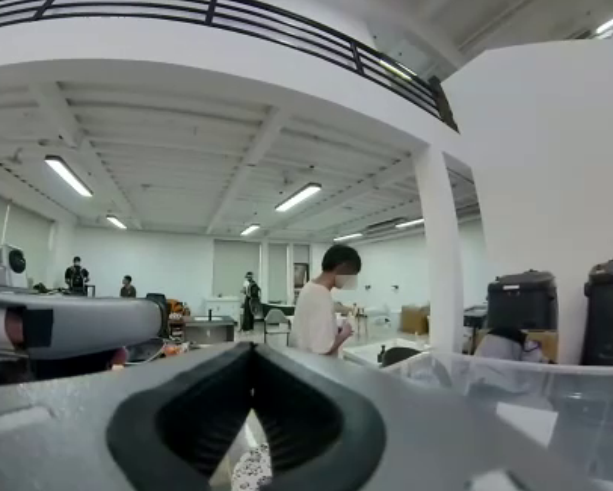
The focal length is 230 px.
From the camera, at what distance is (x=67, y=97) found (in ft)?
3.321

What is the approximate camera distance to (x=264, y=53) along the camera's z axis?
127.8 cm

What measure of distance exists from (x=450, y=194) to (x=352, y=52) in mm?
1822

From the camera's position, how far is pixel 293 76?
1367 mm

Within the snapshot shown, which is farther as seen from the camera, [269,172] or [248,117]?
[269,172]

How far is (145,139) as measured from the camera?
1896mm

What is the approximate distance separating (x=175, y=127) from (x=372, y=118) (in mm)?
1823

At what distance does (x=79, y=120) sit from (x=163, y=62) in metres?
1.410

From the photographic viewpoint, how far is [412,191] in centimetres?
414.7

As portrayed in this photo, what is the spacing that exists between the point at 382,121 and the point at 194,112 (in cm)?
165.3

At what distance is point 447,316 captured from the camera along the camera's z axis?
6.423ft

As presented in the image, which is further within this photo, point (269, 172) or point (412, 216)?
point (412, 216)

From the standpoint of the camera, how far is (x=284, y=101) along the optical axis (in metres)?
1.458

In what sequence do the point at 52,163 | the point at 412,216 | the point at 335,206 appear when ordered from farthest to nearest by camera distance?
the point at 412,216 → the point at 335,206 → the point at 52,163

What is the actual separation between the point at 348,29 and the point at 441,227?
288.6 cm

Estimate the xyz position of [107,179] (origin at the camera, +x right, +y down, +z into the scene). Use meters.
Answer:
(-2.821, -0.959, 2.403)

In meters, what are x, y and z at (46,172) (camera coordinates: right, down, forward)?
(-3.795, -1.064, 1.898)

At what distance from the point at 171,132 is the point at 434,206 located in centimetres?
271.9

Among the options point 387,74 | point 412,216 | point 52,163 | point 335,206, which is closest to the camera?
point 52,163

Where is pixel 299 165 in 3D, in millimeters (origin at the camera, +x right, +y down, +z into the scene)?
(-67, -1066, 2953)

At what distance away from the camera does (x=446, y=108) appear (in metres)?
2.882

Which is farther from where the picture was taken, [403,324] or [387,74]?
[403,324]

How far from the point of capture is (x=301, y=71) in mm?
1409
